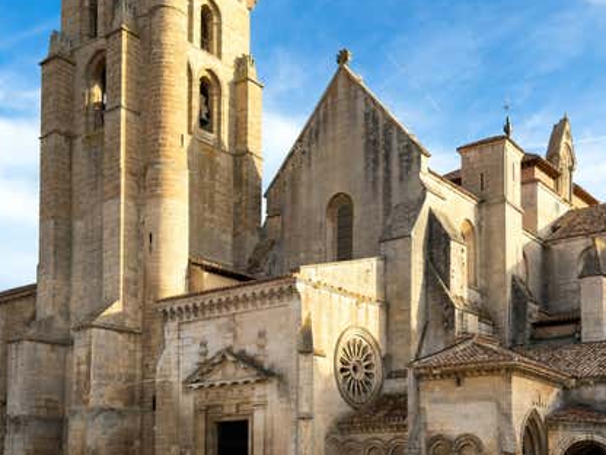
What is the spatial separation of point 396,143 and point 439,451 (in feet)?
39.6

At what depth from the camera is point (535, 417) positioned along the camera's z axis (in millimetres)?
29949

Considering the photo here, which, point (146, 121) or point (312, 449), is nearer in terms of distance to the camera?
point (312, 449)

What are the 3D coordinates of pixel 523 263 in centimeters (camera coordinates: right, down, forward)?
(887, 143, 4073)

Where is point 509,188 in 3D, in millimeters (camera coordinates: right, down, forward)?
(7927, -1485, 38954)

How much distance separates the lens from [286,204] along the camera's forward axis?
40.7 metres

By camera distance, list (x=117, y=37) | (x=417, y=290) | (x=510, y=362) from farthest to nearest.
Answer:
1. (x=117, y=37)
2. (x=417, y=290)
3. (x=510, y=362)

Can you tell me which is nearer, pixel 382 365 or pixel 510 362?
pixel 510 362

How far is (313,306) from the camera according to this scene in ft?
108

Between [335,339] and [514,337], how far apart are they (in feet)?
27.9

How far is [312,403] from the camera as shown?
105ft

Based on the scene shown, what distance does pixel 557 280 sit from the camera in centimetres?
4256

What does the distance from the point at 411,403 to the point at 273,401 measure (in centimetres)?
478

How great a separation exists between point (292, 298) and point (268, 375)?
263 cm

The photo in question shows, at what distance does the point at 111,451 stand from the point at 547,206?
21100 mm

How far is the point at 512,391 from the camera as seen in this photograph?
28.6m

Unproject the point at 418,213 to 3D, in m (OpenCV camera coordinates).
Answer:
(4.02, -0.48, 35.24)

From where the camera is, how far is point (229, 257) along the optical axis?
43536mm

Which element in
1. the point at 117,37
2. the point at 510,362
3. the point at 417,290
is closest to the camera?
the point at 510,362

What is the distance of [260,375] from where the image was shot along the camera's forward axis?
3302cm

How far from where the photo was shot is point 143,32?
42.0 meters

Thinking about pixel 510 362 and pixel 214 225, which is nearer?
pixel 510 362

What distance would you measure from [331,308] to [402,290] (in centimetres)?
303
